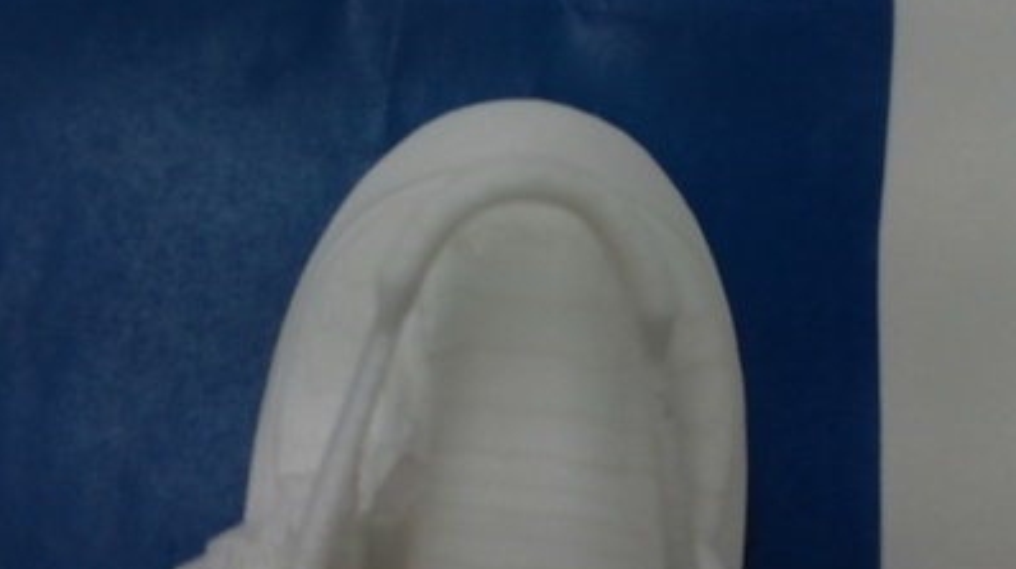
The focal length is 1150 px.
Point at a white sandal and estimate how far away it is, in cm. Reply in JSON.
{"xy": [499, 460], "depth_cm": 12.0}
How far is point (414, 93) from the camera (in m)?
0.147
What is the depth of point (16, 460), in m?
0.147
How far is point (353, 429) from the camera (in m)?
0.121
